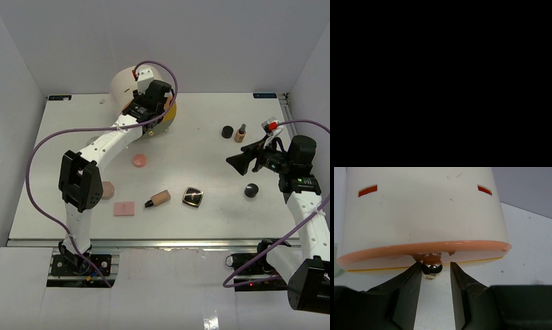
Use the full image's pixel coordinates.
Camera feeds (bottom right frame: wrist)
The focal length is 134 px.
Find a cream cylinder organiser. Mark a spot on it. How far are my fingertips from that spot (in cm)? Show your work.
Where the fingertips would meet: pixel (435, 264), depth ≈ 14.9 cm
Cream cylinder organiser: pixel (422, 207), depth ≈ 11.7 cm
Forward = object depth - fingertip depth = 11.7 - 14.9 = -3.2 cm
Right of the fingertips ≈ -1.0 cm
Down from the fingertips ≈ -5.4 cm
Straight-line distance = √(forward² + right² + down²) = √((-3.2)² + (-1.0)² + (-5.4)²) = 6.4 cm
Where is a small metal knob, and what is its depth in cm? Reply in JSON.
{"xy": [432, 268], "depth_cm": 14.2}
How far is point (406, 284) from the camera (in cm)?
8.6
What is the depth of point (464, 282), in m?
0.087
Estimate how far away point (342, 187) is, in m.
0.368
